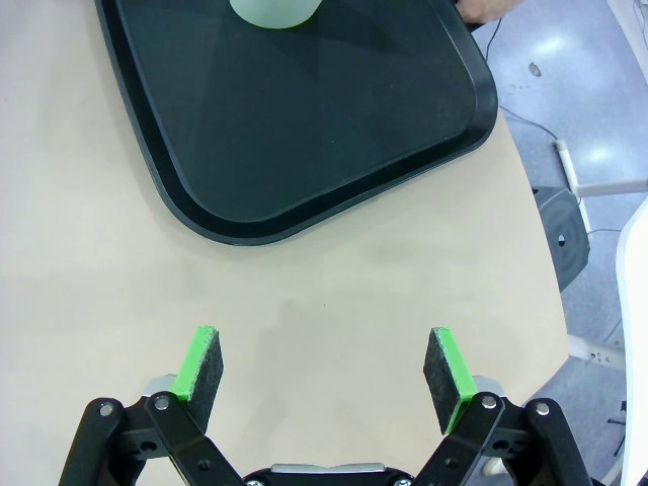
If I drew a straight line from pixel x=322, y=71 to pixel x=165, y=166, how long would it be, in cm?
12.5 centimeters

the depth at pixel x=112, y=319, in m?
0.206 meters

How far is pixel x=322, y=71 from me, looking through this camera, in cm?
23.7 centimeters

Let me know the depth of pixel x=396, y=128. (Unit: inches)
9.9 inches

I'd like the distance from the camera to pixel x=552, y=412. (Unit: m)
0.081 meters

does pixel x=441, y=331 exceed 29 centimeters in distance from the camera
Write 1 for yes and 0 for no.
0

